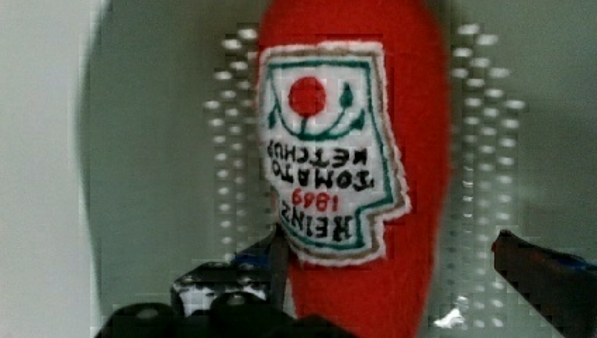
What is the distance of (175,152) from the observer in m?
0.18

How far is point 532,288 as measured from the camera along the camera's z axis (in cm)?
14.3

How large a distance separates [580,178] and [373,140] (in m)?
0.09

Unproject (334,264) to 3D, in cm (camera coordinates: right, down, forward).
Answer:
(1.0, 3.4, 14.9)

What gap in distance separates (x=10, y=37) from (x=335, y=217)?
0.469ft

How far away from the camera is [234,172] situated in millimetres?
181

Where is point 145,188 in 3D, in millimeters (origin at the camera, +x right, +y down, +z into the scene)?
(-64, 10, 176)

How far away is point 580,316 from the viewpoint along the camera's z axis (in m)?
0.12

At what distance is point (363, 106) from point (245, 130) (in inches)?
2.40

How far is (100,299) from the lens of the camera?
17.2 centimetres

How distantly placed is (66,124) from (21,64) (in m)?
0.03

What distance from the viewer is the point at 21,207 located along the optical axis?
17.1 cm

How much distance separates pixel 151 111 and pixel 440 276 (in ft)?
0.45

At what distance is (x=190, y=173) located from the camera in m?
0.18

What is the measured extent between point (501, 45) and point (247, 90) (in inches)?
3.89

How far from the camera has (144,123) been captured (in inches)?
6.88

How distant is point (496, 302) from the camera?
18.3cm

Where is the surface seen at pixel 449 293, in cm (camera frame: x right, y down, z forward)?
(6.1, 5.4, 18.3)
